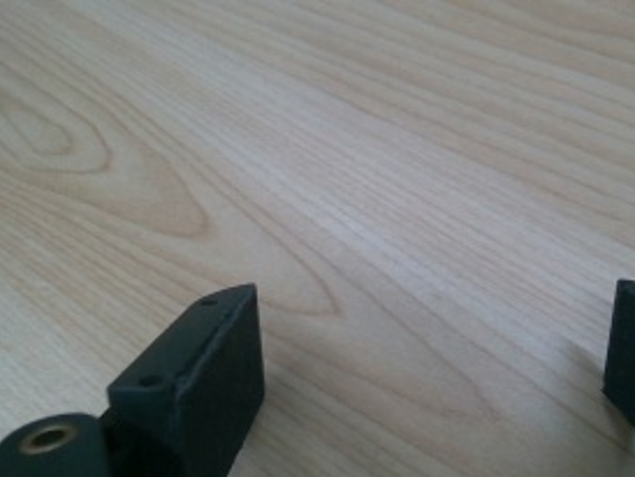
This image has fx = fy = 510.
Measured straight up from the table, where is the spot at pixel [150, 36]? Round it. 0 cm
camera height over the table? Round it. 10 cm
